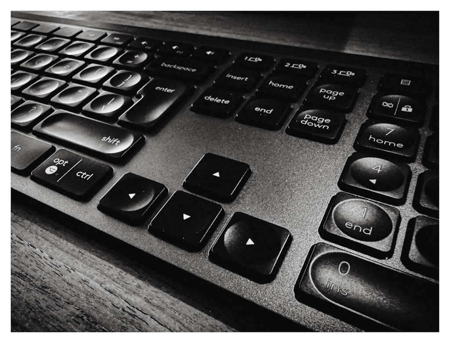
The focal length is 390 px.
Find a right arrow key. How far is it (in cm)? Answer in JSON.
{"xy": [250, 247], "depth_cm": 8.5}
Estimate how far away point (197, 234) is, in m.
0.088
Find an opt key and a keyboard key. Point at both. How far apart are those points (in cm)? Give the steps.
Opt key: pixel (71, 174), depth ≈ 10.5 cm
Keyboard key: pixel (368, 291), depth ≈ 7.8 cm
Offset in the image plane ≈ 7.3 cm
Depth offset = 10.5 - 7.8 = 2.7 cm
Straight-line distance = √(offset in the image plane² + depth offset²) = √(7.3² + 2.7²) = 7.8 cm
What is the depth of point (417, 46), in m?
0.143
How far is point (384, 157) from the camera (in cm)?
9.9
